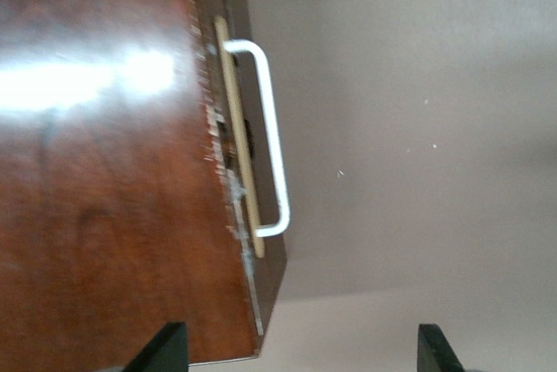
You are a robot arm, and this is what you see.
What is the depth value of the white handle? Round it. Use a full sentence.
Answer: The z-distance from the camera to the white handle is 0.32 m.
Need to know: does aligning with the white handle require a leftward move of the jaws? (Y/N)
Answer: Y
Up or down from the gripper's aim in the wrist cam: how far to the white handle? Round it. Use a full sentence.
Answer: Relative to where the jaws point in the wrist view, the white handle is 0.17 m up.
